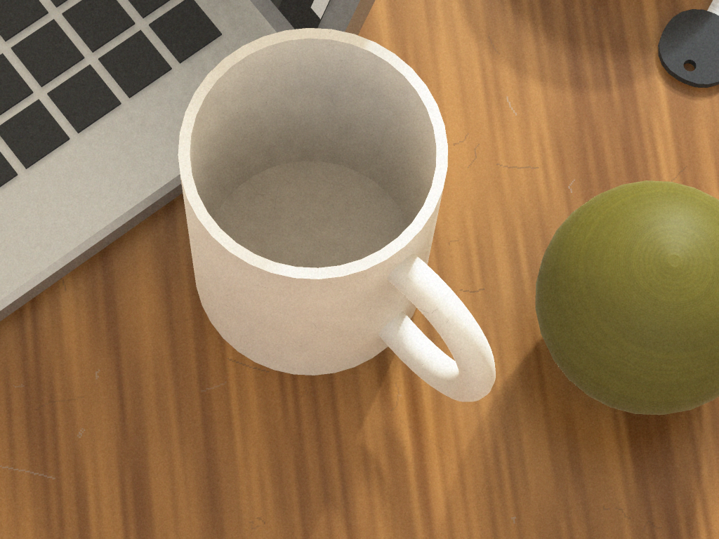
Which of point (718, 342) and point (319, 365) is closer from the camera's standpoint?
point (718, 342)

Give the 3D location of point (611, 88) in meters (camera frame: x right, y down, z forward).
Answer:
(0.079, -0.057, 0.627)

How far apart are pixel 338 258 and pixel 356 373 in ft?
0.116

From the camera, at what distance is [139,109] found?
0.607 m

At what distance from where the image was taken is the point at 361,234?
605 millimetres

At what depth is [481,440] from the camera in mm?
590

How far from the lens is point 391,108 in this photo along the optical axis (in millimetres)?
551

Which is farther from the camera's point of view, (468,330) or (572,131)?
(572,131)

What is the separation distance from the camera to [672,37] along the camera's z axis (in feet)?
2.067

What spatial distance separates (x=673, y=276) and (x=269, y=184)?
0.135 meters

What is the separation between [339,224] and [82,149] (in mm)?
80

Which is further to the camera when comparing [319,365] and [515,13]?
[515,13]

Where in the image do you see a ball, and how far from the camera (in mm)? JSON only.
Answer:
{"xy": [636, 297], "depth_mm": 539}

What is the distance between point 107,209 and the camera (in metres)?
0.596

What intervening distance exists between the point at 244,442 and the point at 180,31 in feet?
0.421

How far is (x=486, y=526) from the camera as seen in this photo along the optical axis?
0.582m

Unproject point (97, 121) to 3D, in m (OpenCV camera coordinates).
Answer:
(-0.079, -0.045, 0.605)

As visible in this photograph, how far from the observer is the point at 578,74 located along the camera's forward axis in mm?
628
